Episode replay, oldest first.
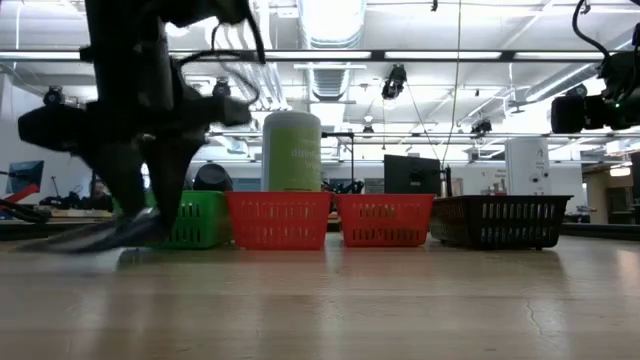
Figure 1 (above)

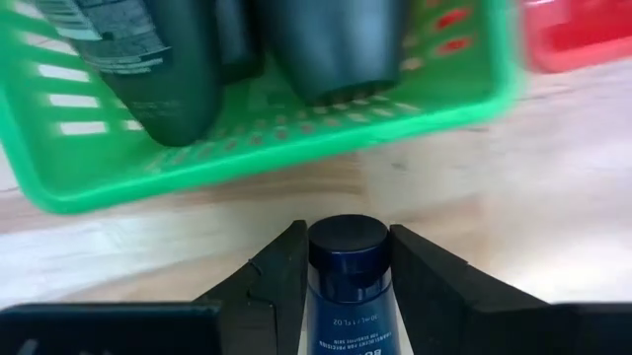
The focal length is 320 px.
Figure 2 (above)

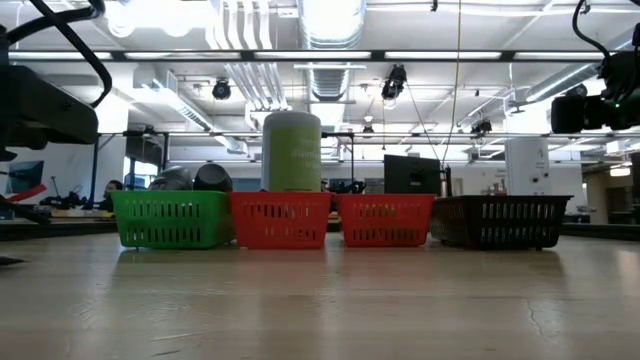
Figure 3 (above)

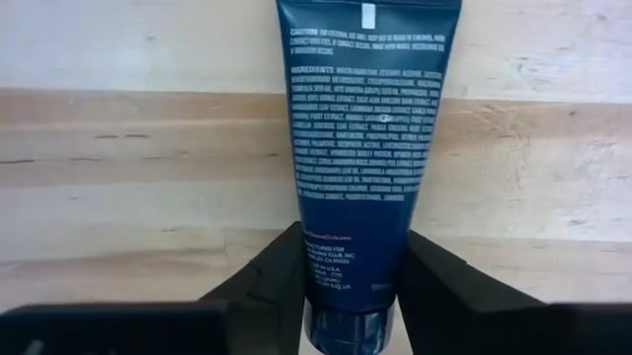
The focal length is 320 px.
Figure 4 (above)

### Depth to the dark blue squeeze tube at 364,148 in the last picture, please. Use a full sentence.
The dark blue squeeze tube at 364,148 in the last picture lies at roughly 3.0 inches from the camera.

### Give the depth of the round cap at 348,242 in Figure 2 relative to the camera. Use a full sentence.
The distance from the camera to the round cap at 348,242 in Figure 2 is 4.1 inches.

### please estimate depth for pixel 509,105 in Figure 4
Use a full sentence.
The range from the camera to pixel 509,105 in Figure 4 is 3.5 inches.

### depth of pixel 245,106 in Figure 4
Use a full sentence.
As far as I can tell, pixel 245,106 in Figure 4 is 3.7 inches from the camera.

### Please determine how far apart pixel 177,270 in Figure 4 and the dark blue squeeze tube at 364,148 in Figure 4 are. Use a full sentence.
The real-world distance between pixel 177,270 in Figure 4 and the dark blue squeeze tube at 364,148 in Figure 4 is approximately 3.6 inches.

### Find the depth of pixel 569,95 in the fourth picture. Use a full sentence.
The camera sees pixel 569,95 in the fourth picture at a depth of 3.5 inches.

